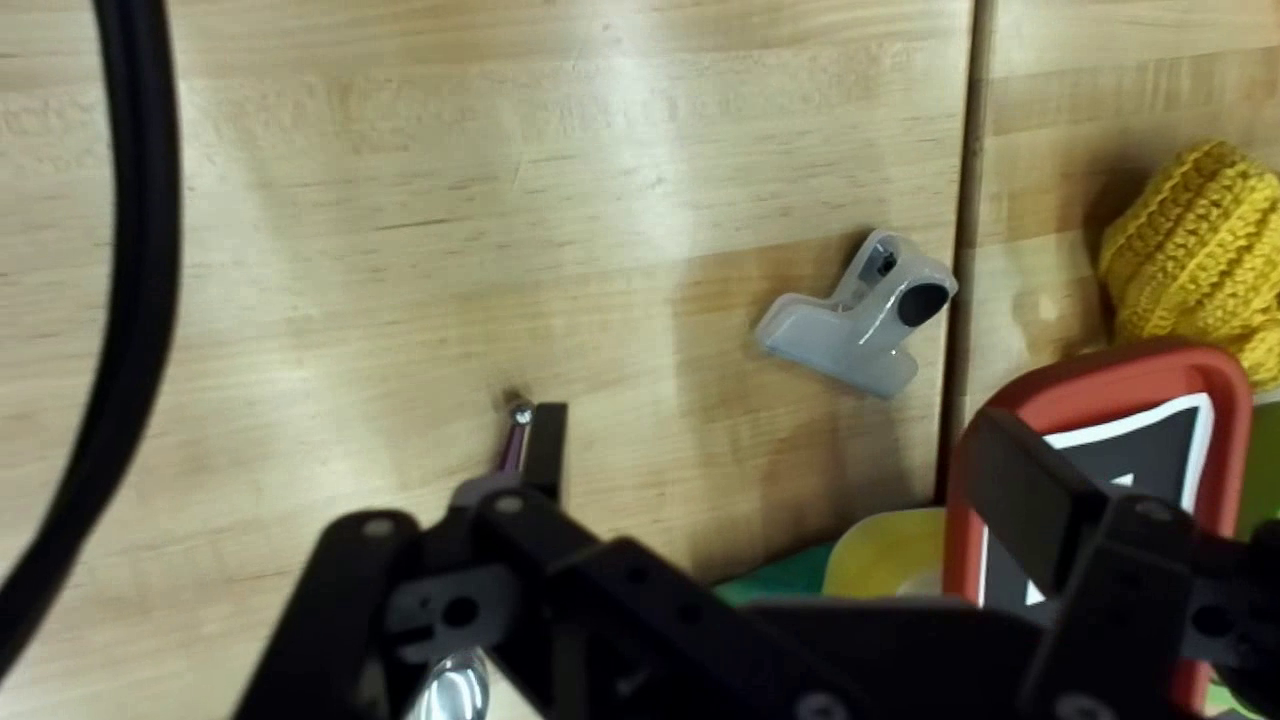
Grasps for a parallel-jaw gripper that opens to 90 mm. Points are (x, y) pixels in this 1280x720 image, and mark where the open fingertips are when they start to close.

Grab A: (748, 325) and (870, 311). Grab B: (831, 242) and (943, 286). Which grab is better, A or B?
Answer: B

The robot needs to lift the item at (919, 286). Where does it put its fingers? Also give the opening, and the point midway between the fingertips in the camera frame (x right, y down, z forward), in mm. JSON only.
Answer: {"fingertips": [[810, 274], [942, 354]], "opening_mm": 88, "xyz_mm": [107, -20, 327]}

